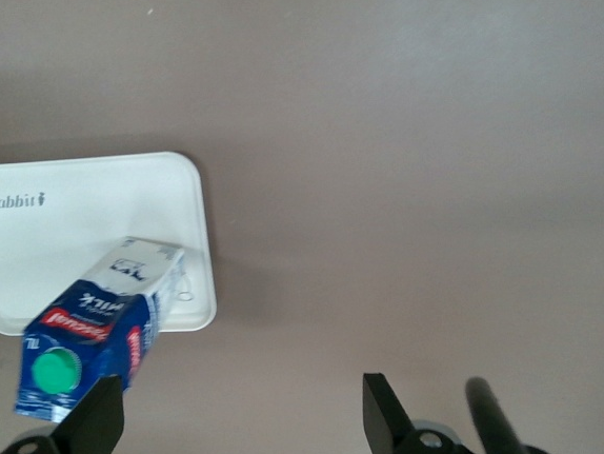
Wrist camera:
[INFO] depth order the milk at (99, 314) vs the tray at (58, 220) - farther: The tray.
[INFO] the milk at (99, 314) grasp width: 0.091 m.
